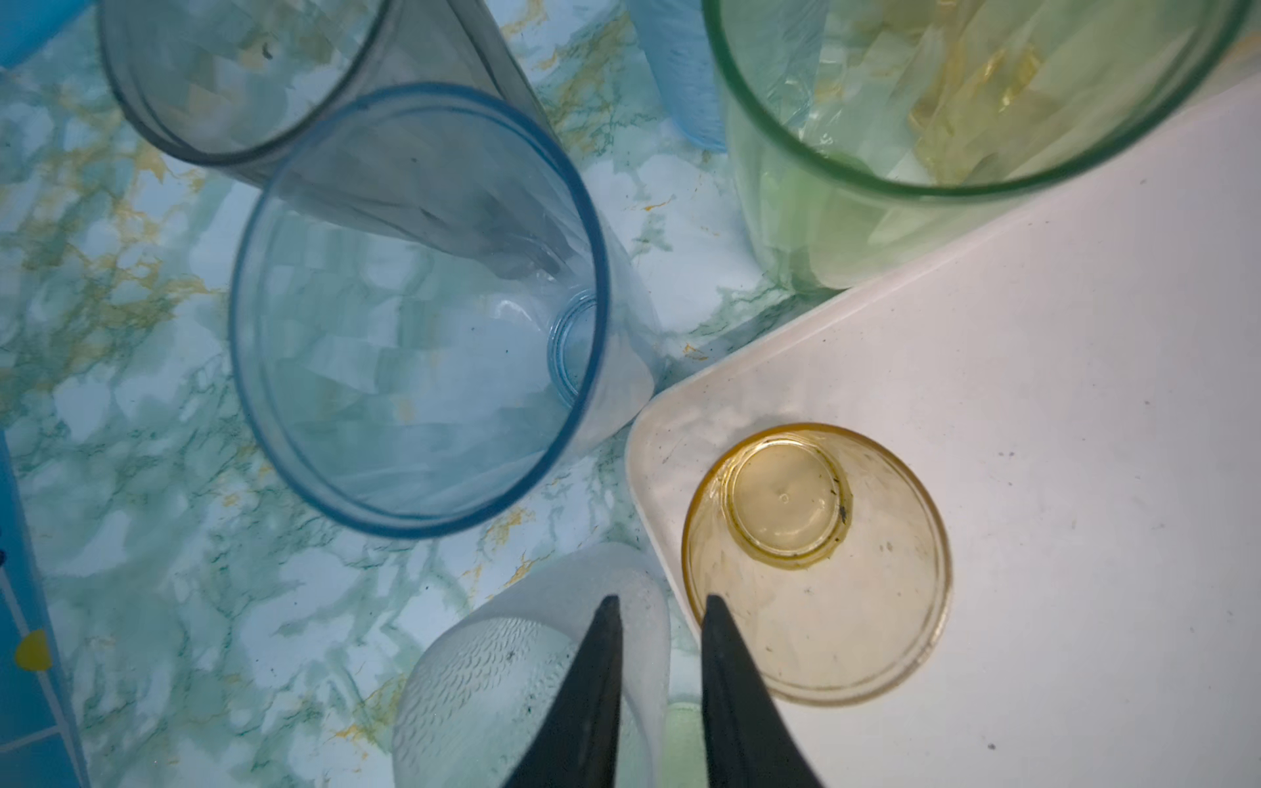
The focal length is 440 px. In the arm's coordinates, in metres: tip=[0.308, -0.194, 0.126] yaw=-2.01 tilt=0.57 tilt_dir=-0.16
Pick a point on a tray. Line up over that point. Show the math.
Tray: pixel (1048, 362)
Where the gripper would land: (696, 501)
Error right in the image ≈ 0.148 m
Error up in the image ≈ 0.057 m
Image right, in the arm's axes = (cos(yaw), sin(yaw)) = (cos(-2.01), sin(-2.01)) = (-0.425, -0.905)
Image up, in the arm's axes = (-sin(yaw), cos(yaw)) = (0.905, -0.425)
Move = error right * image right + error up * image up = 0.148 * (-0.425, -0.905) + 0.057 * (0.905, -0.425) = (-0.011, -0.158) m
New position = tip + move = (0.308, -0.194) + (-0.011, -0.158) = (0.297, -0.352) m
Length of the move = sqrt((-0.011)^2 + (-0.158)^2) = 0.158 m
Lined up to begin with (within 0.02 m)? 0.158 >= 0.02, so no
